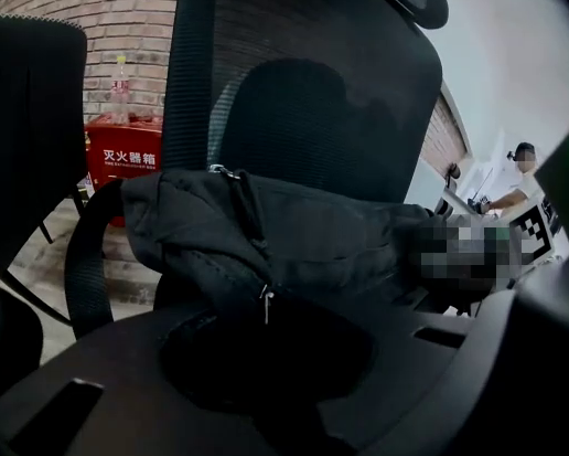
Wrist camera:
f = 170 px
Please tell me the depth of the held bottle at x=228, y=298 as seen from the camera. I can't find the held bottle in this picture.
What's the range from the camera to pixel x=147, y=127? 15.7 in.
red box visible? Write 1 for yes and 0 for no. 1
